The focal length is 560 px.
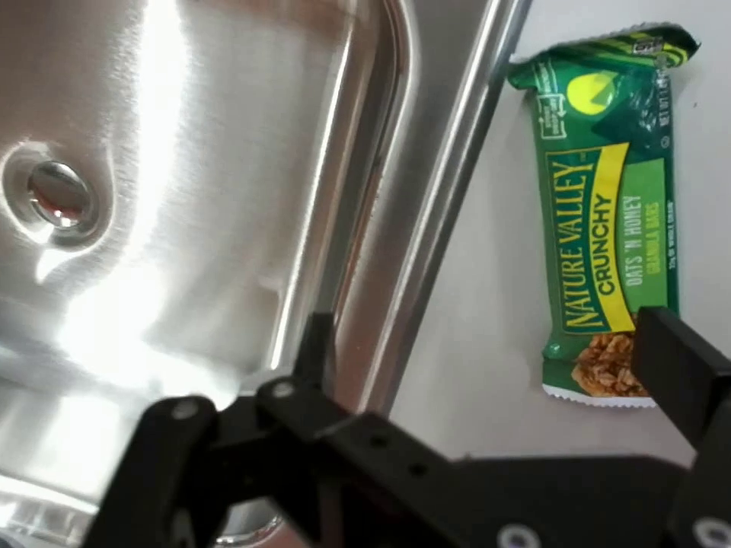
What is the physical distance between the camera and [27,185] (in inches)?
14.17

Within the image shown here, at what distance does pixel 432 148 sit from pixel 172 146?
19.2 cm

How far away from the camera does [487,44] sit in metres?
0.18

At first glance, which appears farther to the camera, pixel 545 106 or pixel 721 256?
pixel 721 256

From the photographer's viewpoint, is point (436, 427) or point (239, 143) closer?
point (436, 427)

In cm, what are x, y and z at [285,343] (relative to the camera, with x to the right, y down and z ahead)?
(-5.1, 4.5, 35.8)

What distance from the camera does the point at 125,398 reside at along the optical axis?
405 mm

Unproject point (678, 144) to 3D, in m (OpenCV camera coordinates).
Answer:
(0.109, -0.045, 0.190)

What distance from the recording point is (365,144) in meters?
0.29

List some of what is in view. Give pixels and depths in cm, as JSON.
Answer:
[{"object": "green Nature Valley wrapper", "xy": [600, 205], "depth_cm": 18.1}, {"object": "metal sink", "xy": [419, 205], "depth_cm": 21.2}]

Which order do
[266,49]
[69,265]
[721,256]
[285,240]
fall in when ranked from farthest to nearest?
[69,265]
[285,240]
[266,49]
[721,256]

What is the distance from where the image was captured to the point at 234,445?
10.6 centimetres

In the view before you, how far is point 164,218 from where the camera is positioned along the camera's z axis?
352 millimetres

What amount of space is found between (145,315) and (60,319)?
6.5cm

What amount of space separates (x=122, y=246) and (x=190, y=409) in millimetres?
286

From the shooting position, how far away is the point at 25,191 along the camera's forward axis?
0.36 m

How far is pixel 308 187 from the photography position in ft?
1.05

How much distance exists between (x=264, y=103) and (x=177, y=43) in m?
0.06
